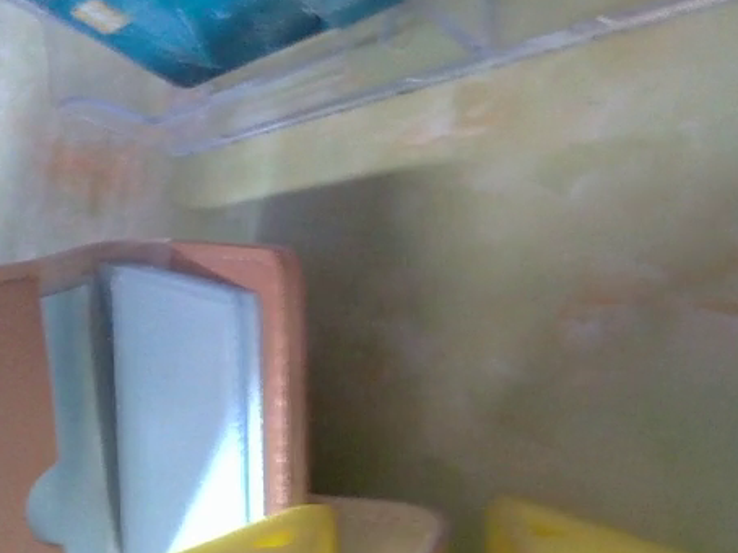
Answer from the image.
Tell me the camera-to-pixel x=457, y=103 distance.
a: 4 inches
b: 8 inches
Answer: a: 4 inches
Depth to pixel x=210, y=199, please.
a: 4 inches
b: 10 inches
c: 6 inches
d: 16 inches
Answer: c: 6 inches
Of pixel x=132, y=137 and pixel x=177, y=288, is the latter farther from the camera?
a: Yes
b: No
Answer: b: No
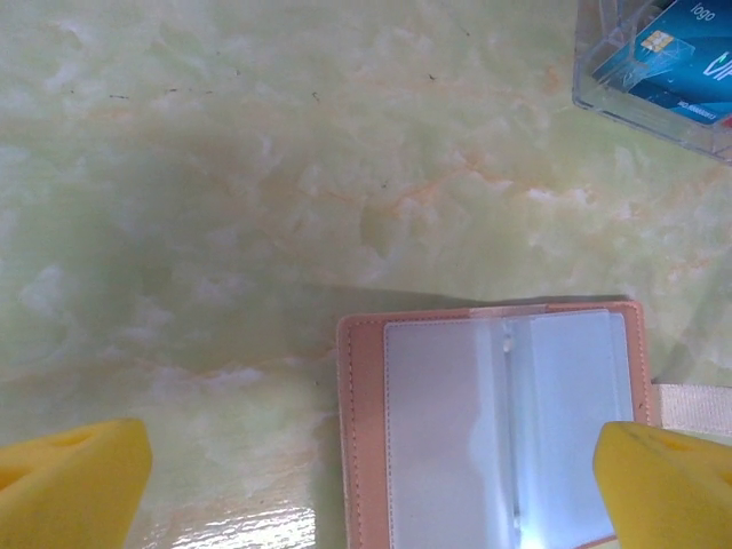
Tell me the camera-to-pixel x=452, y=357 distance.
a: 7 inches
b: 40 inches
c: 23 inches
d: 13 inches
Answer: a: 7 inches
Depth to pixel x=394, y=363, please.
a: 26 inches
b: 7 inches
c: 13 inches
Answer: b: 7 inches
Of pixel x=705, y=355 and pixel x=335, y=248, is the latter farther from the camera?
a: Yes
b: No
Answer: b: No
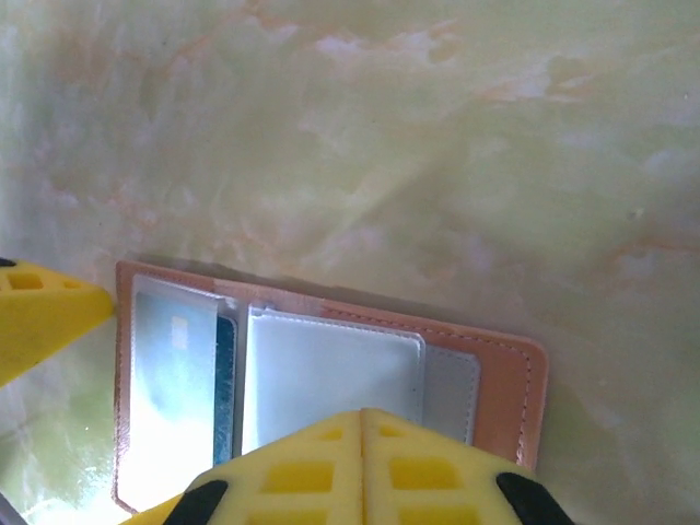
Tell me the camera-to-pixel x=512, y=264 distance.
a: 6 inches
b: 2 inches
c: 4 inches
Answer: c: 4 inches
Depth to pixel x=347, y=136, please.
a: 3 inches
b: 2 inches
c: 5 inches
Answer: c: 5 inches
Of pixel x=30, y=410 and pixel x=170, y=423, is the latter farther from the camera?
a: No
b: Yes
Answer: a: No
